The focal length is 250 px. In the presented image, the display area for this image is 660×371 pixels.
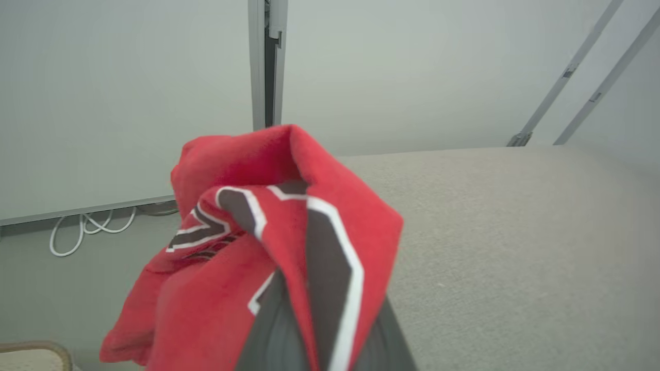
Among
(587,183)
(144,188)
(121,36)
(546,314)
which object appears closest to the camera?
(546,314)

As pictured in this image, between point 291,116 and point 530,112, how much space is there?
0.942 metres

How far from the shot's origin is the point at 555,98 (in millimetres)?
931

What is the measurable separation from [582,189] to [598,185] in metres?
0.066

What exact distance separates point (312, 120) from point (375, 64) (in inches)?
8.40

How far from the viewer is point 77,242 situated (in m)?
0.626

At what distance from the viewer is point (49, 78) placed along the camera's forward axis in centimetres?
42.3

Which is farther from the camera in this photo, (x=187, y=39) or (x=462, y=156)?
(x=462, y=156)

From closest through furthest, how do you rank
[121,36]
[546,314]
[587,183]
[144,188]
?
[546,314]
[121,36]
[587,183]
[144,188]

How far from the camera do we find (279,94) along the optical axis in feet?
1.986

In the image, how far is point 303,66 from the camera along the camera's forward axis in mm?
579

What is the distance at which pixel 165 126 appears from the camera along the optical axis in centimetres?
55.9

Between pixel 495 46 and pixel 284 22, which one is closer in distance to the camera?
pixel 284 22

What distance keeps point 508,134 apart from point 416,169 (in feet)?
2.721

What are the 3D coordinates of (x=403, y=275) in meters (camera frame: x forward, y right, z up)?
(0.284, 0.086, -0.104)

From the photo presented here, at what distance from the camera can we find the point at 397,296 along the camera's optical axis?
0.266 m

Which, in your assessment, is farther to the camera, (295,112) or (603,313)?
(295,112)

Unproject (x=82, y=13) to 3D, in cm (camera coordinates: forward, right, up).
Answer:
(38.5, -40.3, 27.9)

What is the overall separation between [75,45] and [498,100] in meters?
1.122

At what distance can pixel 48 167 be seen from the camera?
520 millimetres

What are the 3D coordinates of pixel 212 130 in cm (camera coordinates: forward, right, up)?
(60.4, -27.7, 12.9)

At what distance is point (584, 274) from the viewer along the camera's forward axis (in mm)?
320

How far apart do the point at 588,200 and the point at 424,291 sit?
441 millimetres
